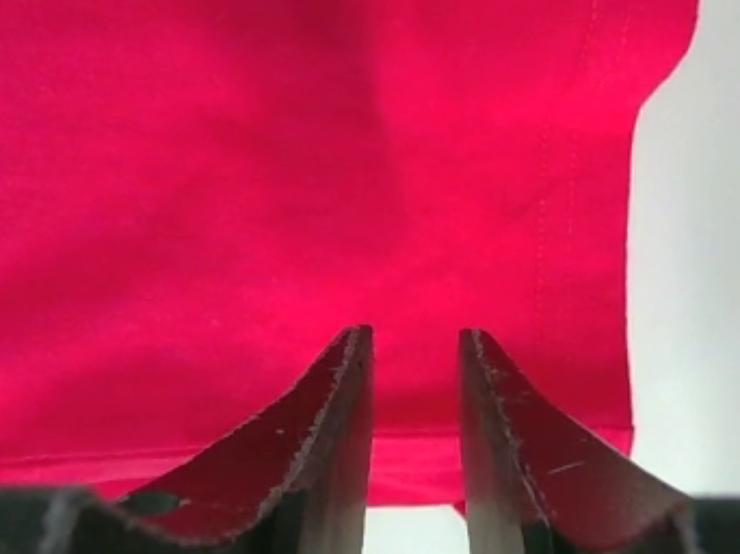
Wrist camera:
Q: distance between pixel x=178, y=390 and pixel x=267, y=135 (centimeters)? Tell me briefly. It's about 7.6 cm.
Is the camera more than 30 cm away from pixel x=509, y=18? nope
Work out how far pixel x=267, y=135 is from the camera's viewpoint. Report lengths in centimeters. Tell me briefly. 19.1 cm or so.
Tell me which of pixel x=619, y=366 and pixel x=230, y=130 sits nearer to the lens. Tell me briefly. Pixel x=230, y=130 is in front.
